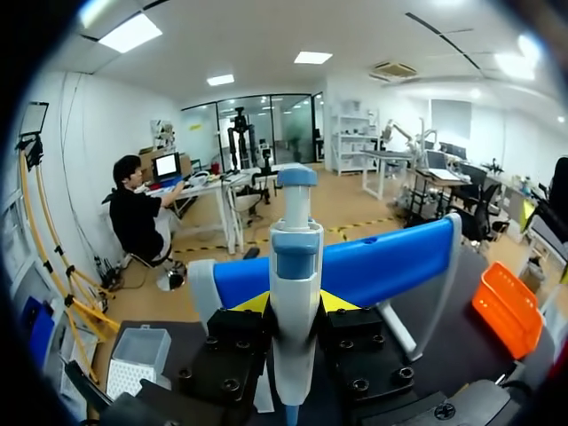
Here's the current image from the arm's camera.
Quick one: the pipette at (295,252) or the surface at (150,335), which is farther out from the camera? surface at (150,335)
